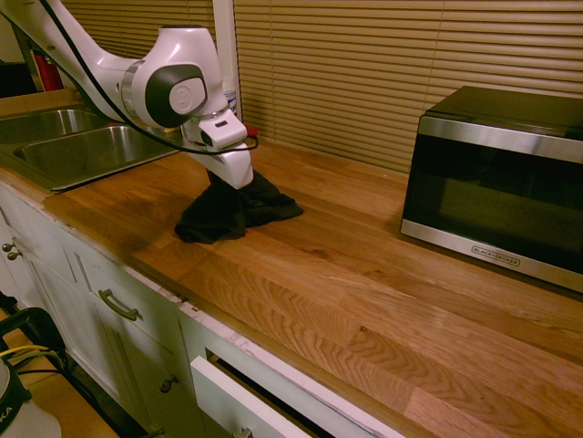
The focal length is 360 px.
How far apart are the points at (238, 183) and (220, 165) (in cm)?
5.0
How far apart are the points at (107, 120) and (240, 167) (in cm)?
22.0
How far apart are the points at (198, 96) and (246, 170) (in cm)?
14.5
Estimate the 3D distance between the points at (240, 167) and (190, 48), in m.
0.19
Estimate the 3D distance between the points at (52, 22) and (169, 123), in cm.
17.7
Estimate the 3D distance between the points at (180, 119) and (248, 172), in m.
0.15
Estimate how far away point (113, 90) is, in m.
0.51
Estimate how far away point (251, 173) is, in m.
0.63
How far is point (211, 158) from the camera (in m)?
0.66
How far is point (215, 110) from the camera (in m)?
0.60
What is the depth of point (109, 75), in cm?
51.6
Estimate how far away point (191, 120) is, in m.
0.60
